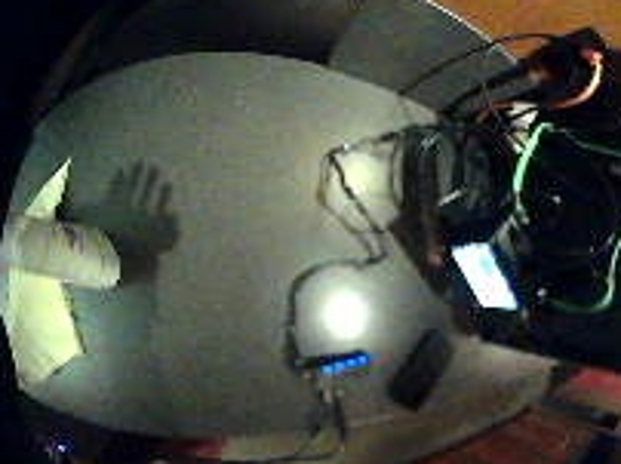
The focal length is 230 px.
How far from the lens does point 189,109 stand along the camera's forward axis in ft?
1.204

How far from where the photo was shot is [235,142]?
36.7 cm

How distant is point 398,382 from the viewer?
12.94 inches

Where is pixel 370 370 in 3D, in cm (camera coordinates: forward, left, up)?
(33.2, -9.5, -22.8)

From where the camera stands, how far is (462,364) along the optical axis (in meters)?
0.365

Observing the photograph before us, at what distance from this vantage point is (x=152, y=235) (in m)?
0.317

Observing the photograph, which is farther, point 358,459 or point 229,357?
point 358,459

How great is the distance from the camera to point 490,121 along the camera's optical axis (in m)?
0.375

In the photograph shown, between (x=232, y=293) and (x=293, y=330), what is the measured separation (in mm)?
105

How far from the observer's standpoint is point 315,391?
0.310 metres

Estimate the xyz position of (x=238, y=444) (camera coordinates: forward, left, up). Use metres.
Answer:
(0.939, 0.477, -1.141)

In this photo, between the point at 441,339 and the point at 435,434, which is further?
the point at 435,434

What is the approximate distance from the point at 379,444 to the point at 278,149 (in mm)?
1754

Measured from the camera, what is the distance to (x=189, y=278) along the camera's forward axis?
0.315 meters

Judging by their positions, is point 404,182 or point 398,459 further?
point 398,459

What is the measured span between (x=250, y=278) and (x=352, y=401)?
0.863 ft

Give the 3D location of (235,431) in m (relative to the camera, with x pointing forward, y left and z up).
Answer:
(0.274, 0.137, -0.301)

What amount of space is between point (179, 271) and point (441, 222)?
16.35 inches

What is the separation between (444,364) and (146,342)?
52.2 centimetres

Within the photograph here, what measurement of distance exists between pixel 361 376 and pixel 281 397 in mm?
136

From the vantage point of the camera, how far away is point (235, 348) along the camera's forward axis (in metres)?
0.305
